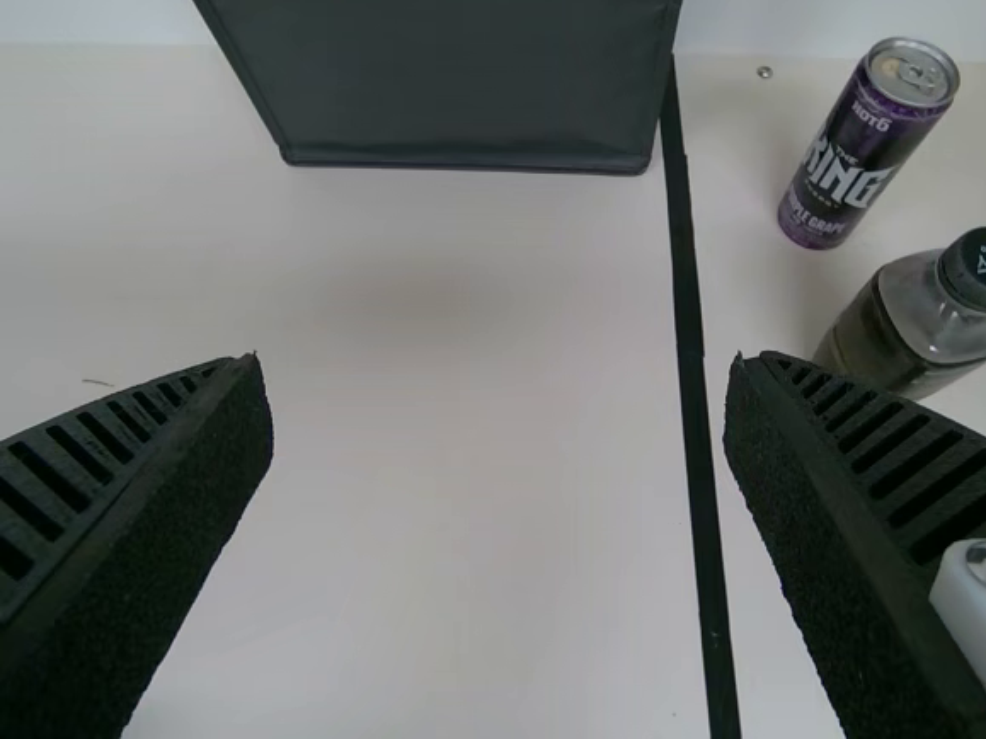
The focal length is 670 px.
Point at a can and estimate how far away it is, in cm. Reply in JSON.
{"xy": [859, 150], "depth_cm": 41.2}
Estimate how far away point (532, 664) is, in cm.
38.5
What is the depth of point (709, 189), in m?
0.529
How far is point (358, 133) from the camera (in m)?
0.498
